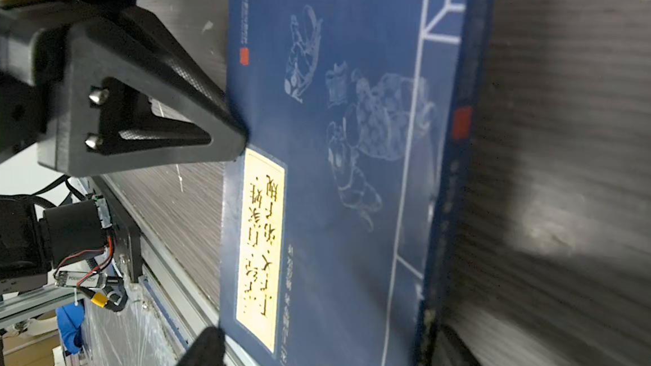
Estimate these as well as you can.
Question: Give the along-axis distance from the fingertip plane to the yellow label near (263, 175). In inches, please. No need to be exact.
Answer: approx. 3 in

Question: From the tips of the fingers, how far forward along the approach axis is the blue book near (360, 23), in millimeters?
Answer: approx. 41 mm

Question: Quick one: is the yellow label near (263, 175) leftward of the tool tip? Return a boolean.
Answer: true

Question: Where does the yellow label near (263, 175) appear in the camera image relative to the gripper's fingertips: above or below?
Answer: above

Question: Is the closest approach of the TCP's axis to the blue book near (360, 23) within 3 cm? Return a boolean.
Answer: false

